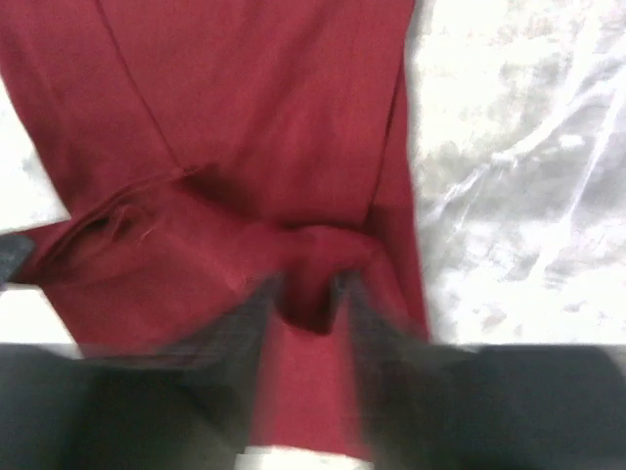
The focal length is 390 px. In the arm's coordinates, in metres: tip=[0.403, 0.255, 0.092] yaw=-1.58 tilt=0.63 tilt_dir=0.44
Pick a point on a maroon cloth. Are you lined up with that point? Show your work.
Maroon cloth: pixel (220, 139)
Spot straight below the gripper: (342, 239)
Error right in the picture ≈ -0.074 m
Error up in the picture ≈ 0.047 m
Picture right, in the arm's axes = (cos(yaw), sin(yaw)) = (cos(-1.58), sin(-1.58)) = (-0.009, -1.000)
Picture up, in the arm's axes = (-sin(yaw), cos(yaw)) = (1.000, -0.009)
Move = error right × picture right + error up × picture up = -0.074 × (-0.009, -1.000) + 0.047 × (1.000, -0.009) = (0.048, 0.074) m
Target = tip + move = (0.403, 0.255) + (0.048, 0.074) = (0.451, 0.329) m
Length of the move = √(0.048² + 0.074²) = 0.088 m
Lined up (within 0.02 m)? 0.088 ≥ 0.02, so no
